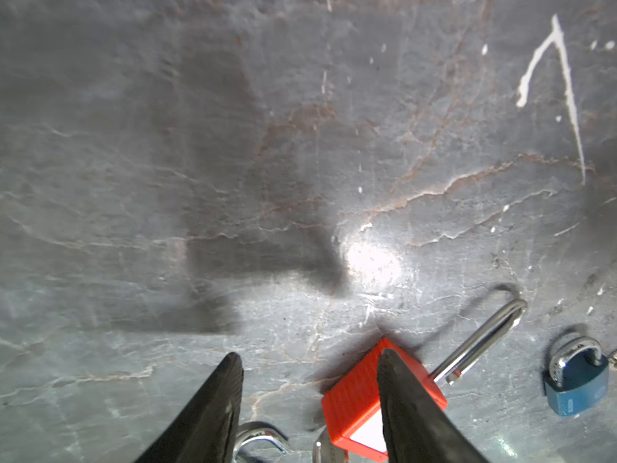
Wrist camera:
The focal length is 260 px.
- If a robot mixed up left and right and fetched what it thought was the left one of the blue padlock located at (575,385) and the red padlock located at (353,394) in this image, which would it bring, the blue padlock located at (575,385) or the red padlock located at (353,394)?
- the blue padlock
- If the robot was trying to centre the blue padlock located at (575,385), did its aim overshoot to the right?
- no
